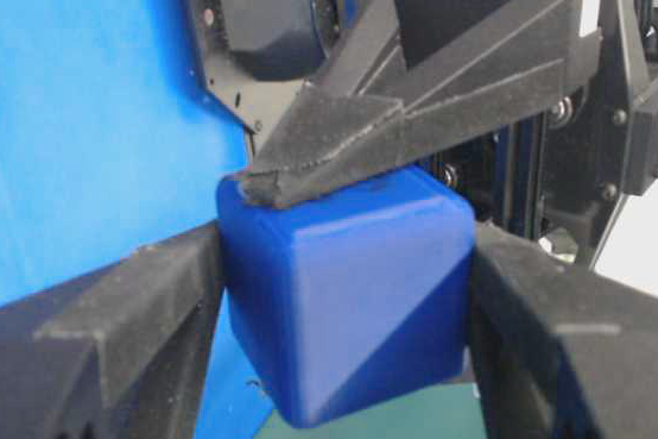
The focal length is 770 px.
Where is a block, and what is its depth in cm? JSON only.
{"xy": [349, 306], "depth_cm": 13.5}
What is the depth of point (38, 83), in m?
0.415
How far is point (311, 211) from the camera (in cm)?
13.6
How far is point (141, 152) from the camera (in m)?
0.497
